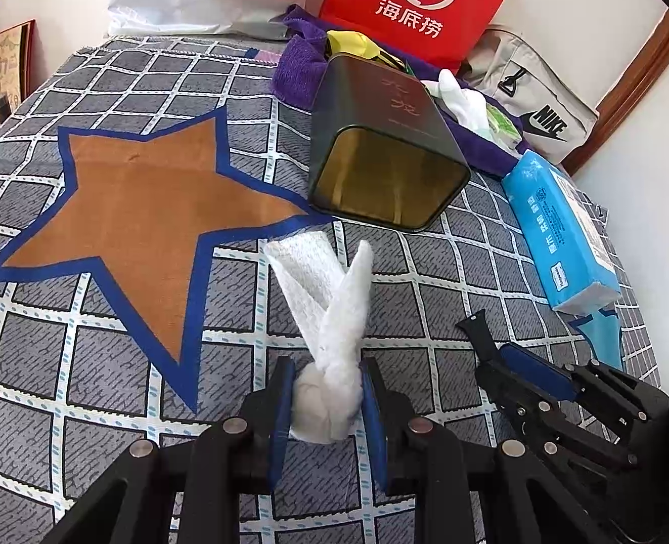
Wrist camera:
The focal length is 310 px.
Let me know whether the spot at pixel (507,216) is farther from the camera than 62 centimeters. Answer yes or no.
no
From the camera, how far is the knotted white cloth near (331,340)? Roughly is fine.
Measured from the camera, the knotted white cloth near (331,340) is 11 centimeters away.
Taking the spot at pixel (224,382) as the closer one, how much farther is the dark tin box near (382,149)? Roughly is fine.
Behind the spot at pixel (224,382), at a greater camera distance, sits the dark tin box near (382,149), by 3 centimeters.
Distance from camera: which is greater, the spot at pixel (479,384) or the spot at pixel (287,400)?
Out of the spot at pixel (479,384) and the spot at pixel (287,400), the one further from the camera is the spot at pixel (479,384).
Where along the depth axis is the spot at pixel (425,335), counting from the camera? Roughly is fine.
From where the picture was taken, the spot at pixel (425,335) is about 15 centimeters away.
